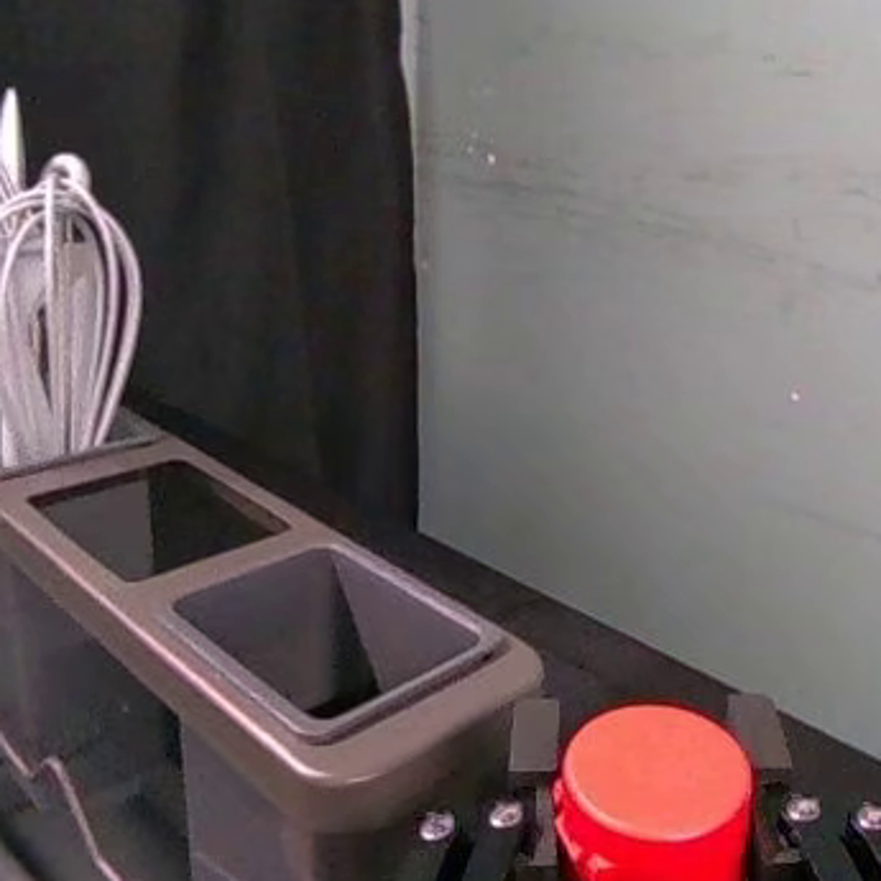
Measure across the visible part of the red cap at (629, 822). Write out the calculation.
Physical size ≈ 2.6 cm
Edge pixels: (555, 822), (752, 822)
Size in pixels = 752 - 555 = 197 px
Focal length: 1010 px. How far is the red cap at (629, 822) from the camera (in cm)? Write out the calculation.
Depth = focal length * physical size / size in pixels = 1010 * 2.6 / 197 = 13.3 cm
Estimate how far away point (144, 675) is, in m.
0.215
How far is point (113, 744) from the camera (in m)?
0.328
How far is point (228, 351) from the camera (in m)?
0.968
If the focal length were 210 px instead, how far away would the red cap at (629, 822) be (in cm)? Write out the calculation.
Depth = focal length * physical size / size in pixels = 210 * 2.6 / 197 = 2.8 cm
